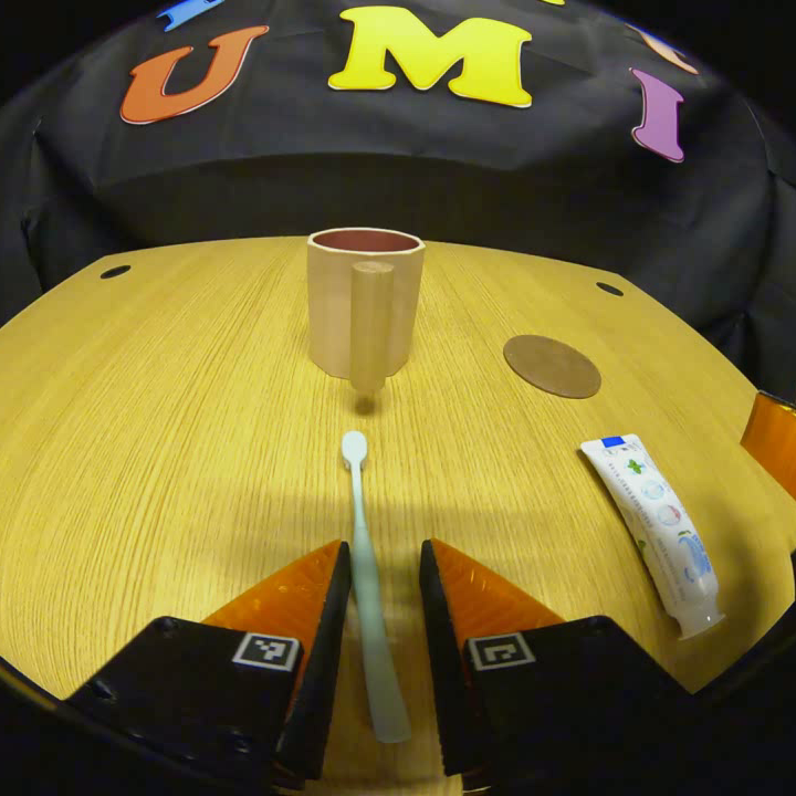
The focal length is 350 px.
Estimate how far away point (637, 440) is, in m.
0.196
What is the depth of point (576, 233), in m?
0.520
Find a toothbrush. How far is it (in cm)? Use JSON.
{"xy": [372, 617], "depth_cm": 11.8}
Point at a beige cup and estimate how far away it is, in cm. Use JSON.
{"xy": [362, 261], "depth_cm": 17.4}
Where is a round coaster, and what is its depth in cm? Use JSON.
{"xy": [548, 363], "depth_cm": 27.5}
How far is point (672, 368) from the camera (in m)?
0.306
